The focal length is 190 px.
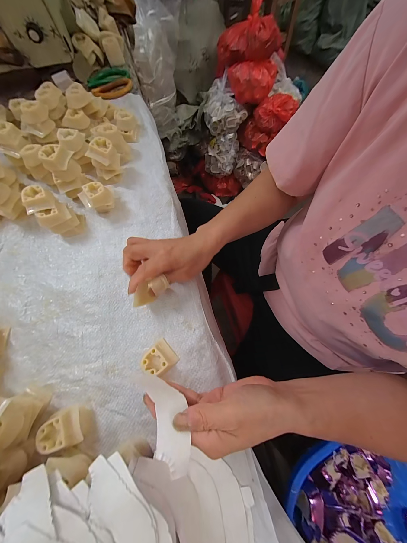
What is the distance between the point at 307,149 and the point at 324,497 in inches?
19.71

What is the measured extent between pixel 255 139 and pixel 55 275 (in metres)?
1.110

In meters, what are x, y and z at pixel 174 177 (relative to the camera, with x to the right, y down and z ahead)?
(-0.180, -0.586, 1.201)

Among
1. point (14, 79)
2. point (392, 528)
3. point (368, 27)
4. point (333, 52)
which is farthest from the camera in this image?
point (333, 52)

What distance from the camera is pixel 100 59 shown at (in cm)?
48.0

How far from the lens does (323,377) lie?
23.7 centimetres

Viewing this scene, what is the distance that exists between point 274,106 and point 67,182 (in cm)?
104.8

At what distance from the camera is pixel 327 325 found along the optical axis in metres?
0.268

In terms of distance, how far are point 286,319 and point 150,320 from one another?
0.797 feet

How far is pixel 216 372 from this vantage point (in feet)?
0.837

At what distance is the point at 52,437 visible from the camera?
0.217m

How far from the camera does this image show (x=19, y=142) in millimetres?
326

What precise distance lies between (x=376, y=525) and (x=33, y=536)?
1.825ft

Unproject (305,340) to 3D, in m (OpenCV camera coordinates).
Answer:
(0.178, 0.120, 0.337)

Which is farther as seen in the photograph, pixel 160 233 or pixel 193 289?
pixel 160 233

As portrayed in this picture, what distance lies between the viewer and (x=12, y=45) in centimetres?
41.0

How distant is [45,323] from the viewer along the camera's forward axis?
0.283 m

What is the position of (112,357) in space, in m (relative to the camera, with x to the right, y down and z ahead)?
(-0.124, 0.118, 0.265)

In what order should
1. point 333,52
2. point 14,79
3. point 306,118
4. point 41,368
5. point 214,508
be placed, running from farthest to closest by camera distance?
point 333,52 → point 14,79 → point 41,368 → point 306,118 → point 214,508

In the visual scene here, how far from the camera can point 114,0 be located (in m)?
0.535

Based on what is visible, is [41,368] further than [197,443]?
Yes

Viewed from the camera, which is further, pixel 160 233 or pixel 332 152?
pixel 160 233

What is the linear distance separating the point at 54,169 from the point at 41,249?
5.15 inches
